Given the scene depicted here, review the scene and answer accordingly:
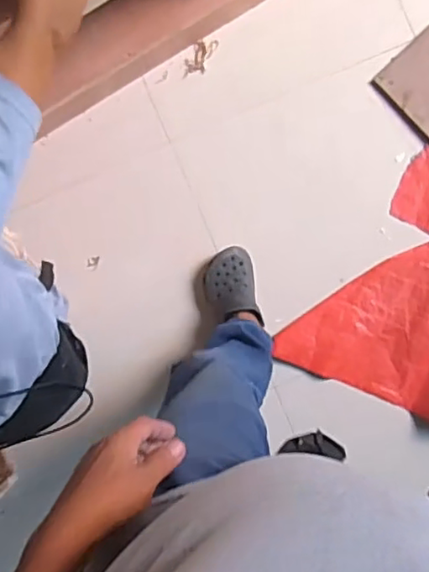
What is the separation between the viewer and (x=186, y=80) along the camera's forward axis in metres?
1.33

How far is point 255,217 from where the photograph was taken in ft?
4.51

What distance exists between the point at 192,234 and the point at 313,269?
28.4 cm

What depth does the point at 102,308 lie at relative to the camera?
138.1 centimetres

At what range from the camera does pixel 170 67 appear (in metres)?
1.33

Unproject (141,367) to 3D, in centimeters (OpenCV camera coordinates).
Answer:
(-16.4, 18.4, 138.7)

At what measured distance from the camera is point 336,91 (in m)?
1.34

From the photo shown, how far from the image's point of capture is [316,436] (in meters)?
0.59

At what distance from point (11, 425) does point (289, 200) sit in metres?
0.76

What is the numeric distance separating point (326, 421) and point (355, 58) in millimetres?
809

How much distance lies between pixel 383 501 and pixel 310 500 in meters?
0.05

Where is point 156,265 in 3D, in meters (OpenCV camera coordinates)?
(-0.129, -0.049, 1.381)

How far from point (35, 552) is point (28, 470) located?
2.998 ft

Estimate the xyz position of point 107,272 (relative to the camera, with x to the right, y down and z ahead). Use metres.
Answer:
(-0.241, -0.032, 1.376)

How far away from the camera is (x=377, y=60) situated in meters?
1.32

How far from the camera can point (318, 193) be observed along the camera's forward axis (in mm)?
1366

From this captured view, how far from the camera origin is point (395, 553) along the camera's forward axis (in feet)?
1.04
